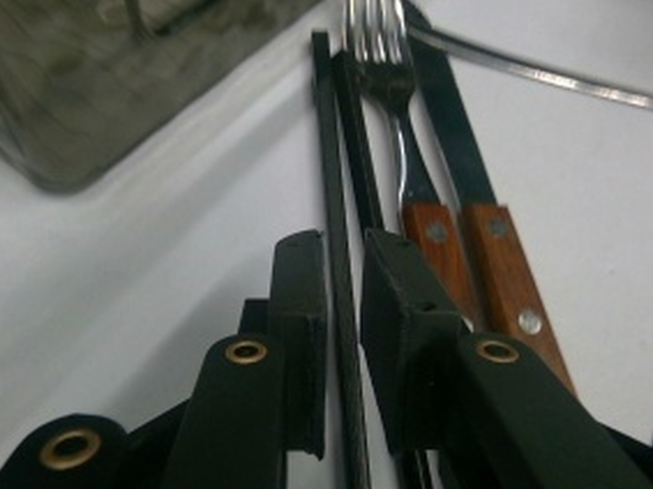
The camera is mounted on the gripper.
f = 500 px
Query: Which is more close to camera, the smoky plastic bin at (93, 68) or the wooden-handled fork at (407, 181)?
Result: The smoky plastic bin.
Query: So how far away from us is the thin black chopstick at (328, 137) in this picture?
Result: 153 mm.
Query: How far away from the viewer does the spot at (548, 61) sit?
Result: 198 mm.
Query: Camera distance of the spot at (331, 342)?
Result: 109 mm.
